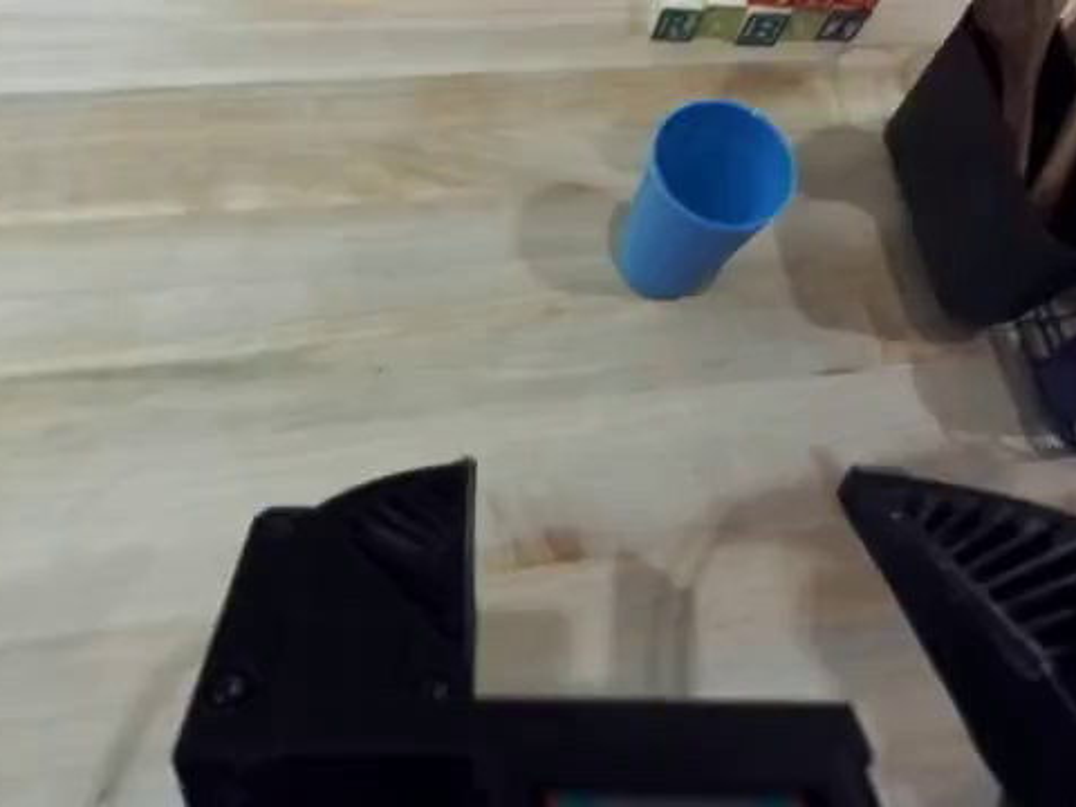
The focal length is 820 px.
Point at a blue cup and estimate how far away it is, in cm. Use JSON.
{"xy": [718, 187], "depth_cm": 47.1}
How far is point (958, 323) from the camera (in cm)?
52.2
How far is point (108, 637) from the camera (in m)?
0.408
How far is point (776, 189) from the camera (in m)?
0.428
